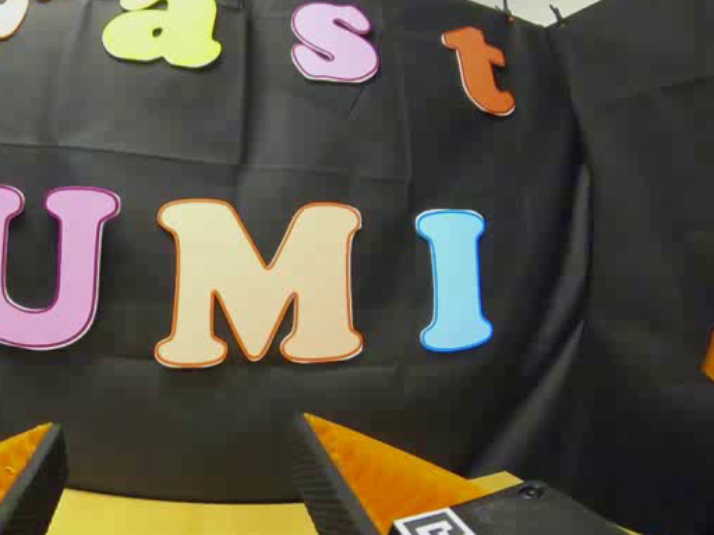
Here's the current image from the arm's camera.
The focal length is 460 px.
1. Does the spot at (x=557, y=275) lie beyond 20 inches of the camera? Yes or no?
Yes
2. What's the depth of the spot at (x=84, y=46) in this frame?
25.4 inches
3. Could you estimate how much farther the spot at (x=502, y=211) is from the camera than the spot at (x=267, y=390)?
7.5 inches
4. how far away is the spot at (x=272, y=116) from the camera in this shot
30.4 inches
